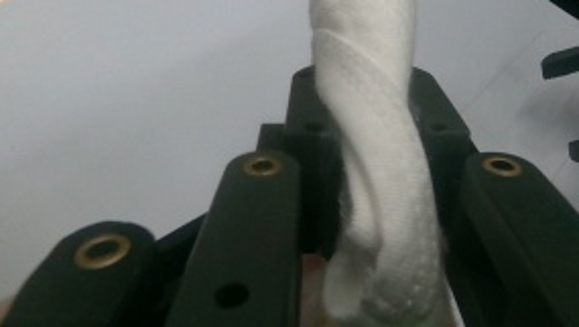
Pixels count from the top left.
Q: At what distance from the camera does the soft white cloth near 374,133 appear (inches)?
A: approximately 3.3in
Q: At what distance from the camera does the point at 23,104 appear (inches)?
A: approximately 11.8in
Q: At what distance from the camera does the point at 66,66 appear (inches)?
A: approximately 12.7in
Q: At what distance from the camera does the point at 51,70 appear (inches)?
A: approximately 12.5in
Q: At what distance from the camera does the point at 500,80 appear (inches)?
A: approximately 15.6in
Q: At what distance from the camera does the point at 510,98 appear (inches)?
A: approximately 15.2in
